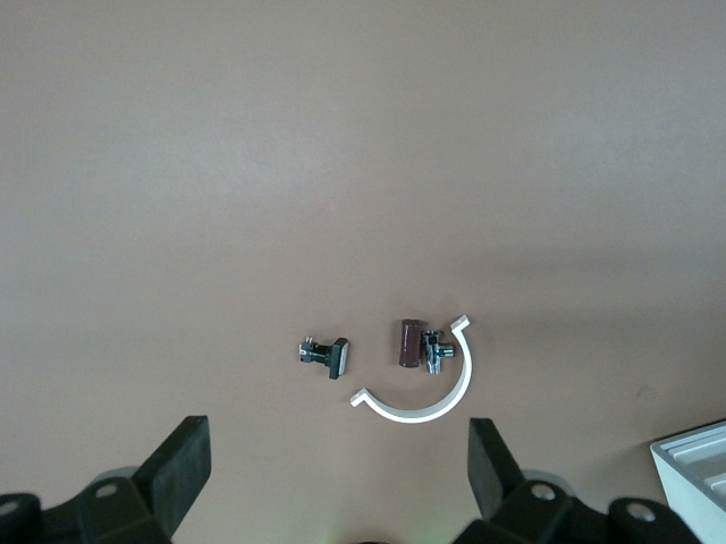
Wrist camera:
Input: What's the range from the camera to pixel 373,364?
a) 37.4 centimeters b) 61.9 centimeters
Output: b
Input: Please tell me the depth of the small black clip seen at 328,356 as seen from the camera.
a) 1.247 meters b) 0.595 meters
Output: b
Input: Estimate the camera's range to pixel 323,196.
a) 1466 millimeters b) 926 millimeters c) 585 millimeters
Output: c
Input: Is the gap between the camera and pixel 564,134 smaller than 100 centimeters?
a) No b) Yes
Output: b
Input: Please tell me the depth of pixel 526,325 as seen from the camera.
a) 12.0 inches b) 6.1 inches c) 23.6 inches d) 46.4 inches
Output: c
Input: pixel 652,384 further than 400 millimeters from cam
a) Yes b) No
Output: a
